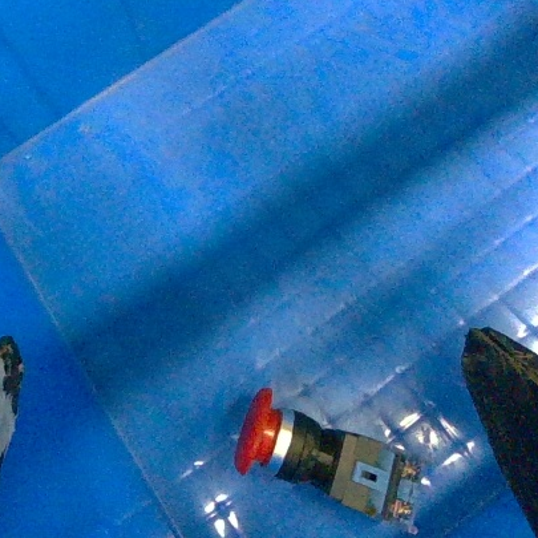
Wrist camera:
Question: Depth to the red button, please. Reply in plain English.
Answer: In camera coordinates, the red button has a depth of 22.8cm.

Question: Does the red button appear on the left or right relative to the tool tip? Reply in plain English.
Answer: For alignment with the red button, the direction of travel is right.

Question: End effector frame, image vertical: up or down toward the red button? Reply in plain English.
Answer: In this camera frame, the fingers aim at the red button once they move down.

